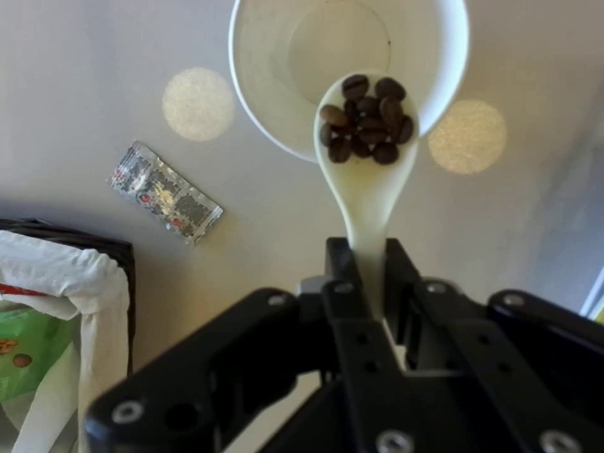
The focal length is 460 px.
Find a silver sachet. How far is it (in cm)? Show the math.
Position in the image: (167, 194)
Edge pixels: (121, 160), (211, 228)
Apparent span = sqrt((211 - 121)**2 + (228 - 160)**2) = 113 px
Actual span ~ 7.6 cm
Distance from the camera = focal length * actual span / apparent span = 460 * 7.6 / 113 = 30.9 cm
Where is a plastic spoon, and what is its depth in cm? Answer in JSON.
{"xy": [366, 194], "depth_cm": 15.7}
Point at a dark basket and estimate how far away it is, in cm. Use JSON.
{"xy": [120, 248], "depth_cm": 30.9}
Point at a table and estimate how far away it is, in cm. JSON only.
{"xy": [248, 264], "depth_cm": 32.8}
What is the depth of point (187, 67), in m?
0.29
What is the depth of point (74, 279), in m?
0.25
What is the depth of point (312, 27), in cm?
26.9
